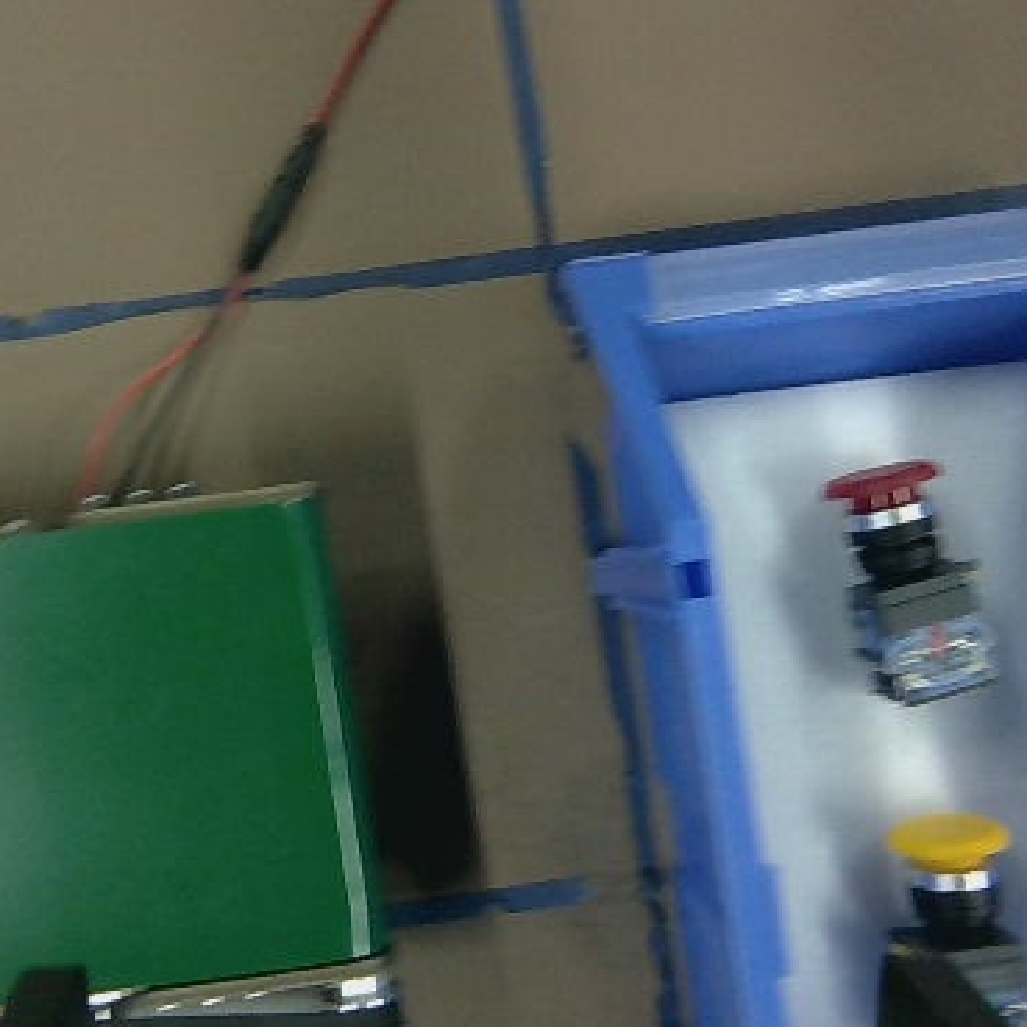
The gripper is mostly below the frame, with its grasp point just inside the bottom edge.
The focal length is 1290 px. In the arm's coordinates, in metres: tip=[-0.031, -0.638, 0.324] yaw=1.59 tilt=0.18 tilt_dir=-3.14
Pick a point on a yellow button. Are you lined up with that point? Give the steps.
Yellow button: pixel (942, 844)
Going straight down, the gripper lands at: (416, 756)
Offset right in the picture ≈ 0.178 m
Offset up in the picture ≈ -0.027 m
Picture right, in the arm's axes = (cos(yaw), sin(yaw)) = (cos(1.59), sin(1.59)) = (-0.019, 1.000)
Picture up, in the arm's axes = (-sin(yaw), cos(yaw)) = (-1.000, -0.019)
Move = offset right × picture right + offset up × picture up = 0.178 × (-0.019, 1.000) + (-0.027) × (-1.000, -0.019) = (0.024, 0.179) m
Target = tip + move = (-0.031, -0.638) + (0.024, 0.179) = (-0.007, -0.459) m
Distance to move = √(0.024² + 0.179²) = 0.181 m
Lined up (within 0.02 m)? 0.181 ≥ 0.02, so no
